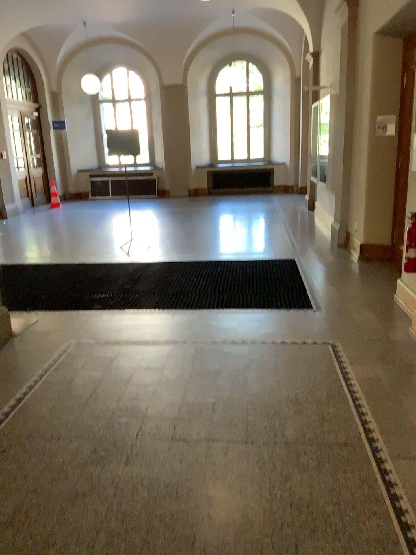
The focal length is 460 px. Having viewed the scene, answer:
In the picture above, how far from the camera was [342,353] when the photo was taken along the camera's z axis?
11.0 ft

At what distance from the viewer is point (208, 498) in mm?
2043

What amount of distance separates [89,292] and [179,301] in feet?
3.47

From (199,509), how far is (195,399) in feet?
2.91

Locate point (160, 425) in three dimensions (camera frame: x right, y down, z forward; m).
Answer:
(-0.26, 0.86, 2.59)

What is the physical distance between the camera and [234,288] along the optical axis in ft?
15.9

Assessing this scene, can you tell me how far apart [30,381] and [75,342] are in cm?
64

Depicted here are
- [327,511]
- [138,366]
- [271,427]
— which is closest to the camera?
[327,511]

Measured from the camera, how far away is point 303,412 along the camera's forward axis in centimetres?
265

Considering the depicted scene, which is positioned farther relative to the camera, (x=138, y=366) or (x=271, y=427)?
(x=138, y=366)

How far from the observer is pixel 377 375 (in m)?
3.02

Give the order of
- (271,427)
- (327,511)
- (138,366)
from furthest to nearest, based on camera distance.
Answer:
(138,366) → (271,427) → (327,511)

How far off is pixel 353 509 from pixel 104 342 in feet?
7.55

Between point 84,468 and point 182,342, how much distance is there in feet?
4.88

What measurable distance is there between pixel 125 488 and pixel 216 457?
46cm

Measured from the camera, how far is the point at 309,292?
4664 millimetres

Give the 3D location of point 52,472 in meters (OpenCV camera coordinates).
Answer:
(-0.75, 0.97, 2.25)

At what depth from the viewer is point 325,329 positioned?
149 inches

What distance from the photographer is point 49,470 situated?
2262 mm

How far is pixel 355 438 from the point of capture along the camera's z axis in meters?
2.41

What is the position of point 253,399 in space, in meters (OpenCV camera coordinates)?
(0.28, 0.77, 2.81)
